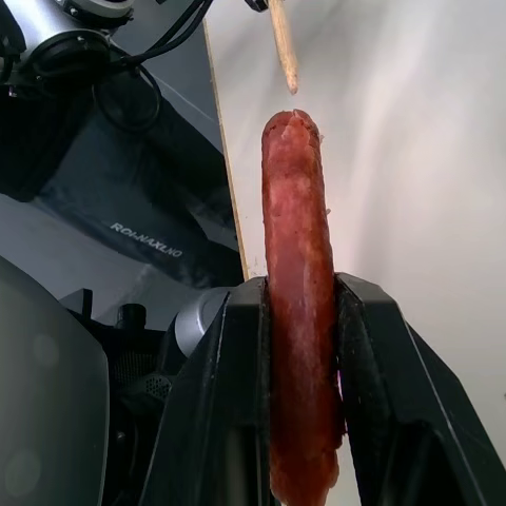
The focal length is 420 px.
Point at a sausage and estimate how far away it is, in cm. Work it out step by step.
Position in the image: (298, 264)
Edge pixels: (270, 308), (334, 307)
Size in the image = sqrt((334 - 270)**2 + (308 - 307)**2) = 64 px
Real size ~ 1.3 cm
Distance from the camera = focal length * real size / size in the image = 420 * 1.3 / 64 = 8.5 cm
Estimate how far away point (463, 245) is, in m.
0.192
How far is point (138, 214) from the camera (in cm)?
69.9
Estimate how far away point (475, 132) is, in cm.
20.8
